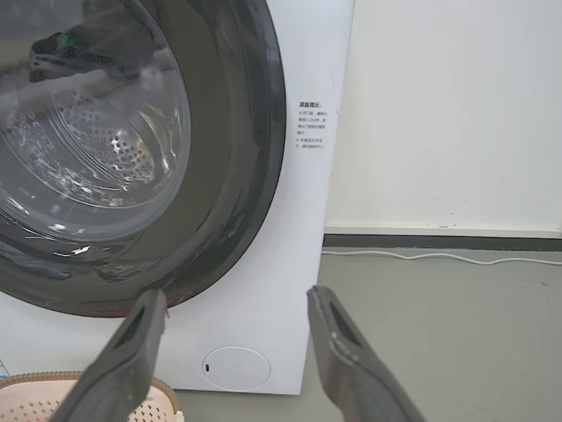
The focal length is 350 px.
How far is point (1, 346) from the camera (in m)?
0.574
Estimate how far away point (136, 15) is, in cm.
31.3
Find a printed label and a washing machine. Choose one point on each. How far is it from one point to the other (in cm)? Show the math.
Printed label: at (313, 118), depth ≈ 35.3 cm
Washing machine: at (84, 118), depth ≈ 39.8 cm
Gap across the image ≈ 24.9 cm
Depth gap = 39.8 − 35.3 = 4.5 cm
Distance = √(gap across the image² + depth gap²) = √(24.9² + 4.5²) = 25.3 cm
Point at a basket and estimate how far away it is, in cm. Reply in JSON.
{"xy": [17, 403], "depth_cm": 47.9}
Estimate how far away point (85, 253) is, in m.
0.443
